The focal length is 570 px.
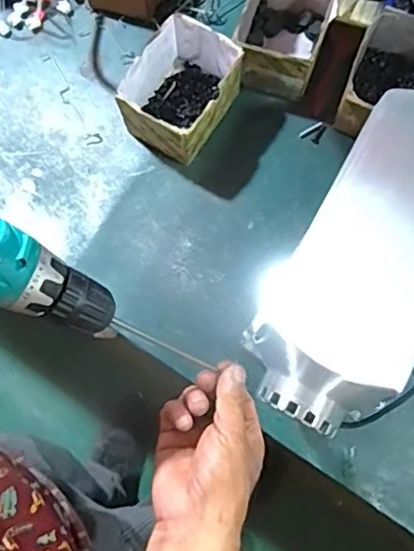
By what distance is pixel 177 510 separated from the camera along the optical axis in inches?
17.29

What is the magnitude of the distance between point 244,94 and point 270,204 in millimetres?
164

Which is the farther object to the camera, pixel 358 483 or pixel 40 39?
pixel 40 39

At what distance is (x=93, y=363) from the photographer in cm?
143.1

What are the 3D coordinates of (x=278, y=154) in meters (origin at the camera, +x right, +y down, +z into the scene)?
(0.098, -0.168, 0.768)

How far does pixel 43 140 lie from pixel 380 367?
1.776ft

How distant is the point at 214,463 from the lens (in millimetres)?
440

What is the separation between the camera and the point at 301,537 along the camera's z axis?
4.405 feet

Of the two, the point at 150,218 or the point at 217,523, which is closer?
the point at 217,523

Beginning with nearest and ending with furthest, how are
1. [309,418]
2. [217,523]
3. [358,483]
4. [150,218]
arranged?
[217,523] → [309,418] → [358,483] → [150,218]

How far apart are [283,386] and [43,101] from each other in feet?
1.76

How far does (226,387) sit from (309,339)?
123 millimetres

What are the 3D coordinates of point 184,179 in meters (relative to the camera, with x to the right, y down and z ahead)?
(-0.030, -0.134, 0.769)

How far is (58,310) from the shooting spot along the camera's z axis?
39.8 cm

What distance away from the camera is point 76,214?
75.8cm

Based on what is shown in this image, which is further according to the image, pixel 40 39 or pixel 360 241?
pixel 40 39

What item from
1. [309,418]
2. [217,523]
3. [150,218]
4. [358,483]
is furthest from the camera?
[150,218]

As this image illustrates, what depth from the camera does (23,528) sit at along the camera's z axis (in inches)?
15.29

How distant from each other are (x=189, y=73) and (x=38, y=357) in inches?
36.19

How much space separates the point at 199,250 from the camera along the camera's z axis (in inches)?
29.24

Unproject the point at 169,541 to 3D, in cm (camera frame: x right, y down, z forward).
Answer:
(-2.7, 19.1, 42.6)

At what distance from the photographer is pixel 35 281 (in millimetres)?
378

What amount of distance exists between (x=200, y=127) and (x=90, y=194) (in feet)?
0.59
